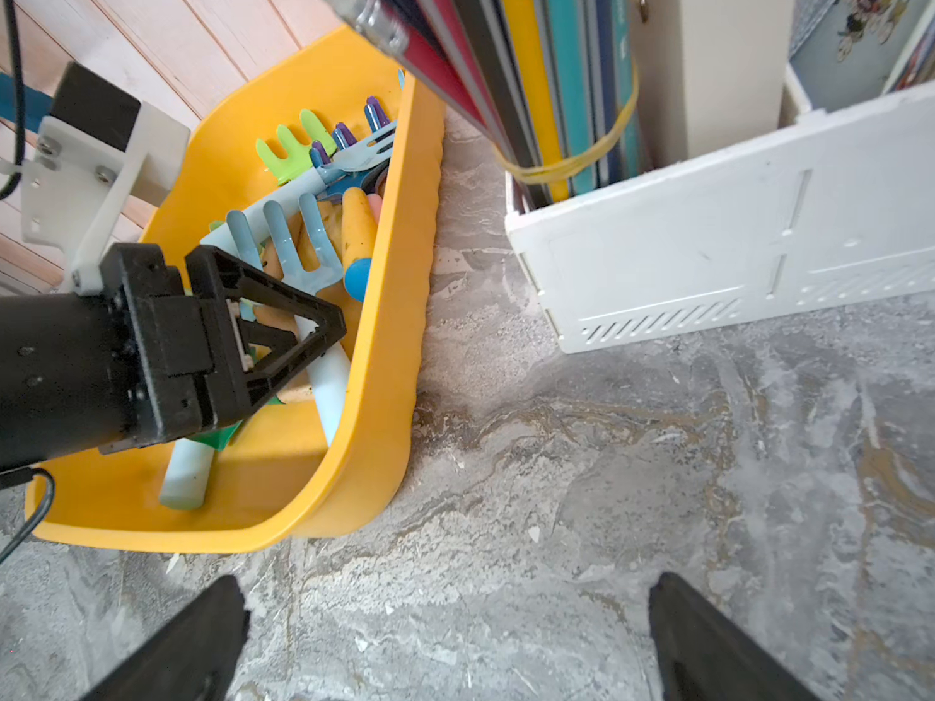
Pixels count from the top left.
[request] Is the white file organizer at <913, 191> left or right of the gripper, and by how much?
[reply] Should be 13.2 centimetres to the right.
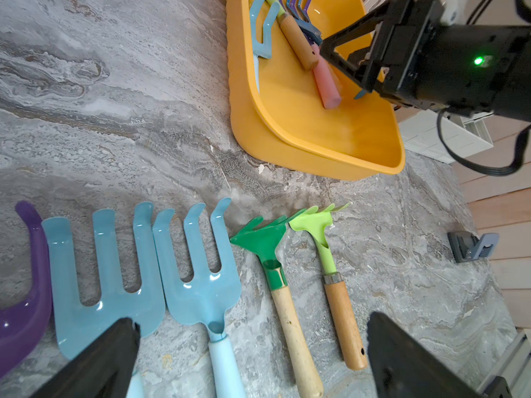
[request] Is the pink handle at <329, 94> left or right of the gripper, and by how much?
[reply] Should be 11.5 centimetres to the right.
